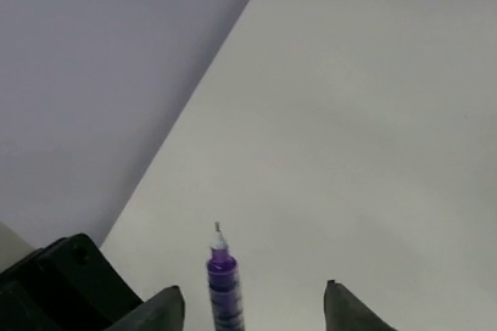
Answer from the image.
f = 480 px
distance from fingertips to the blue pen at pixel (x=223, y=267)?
about 1.6 cm
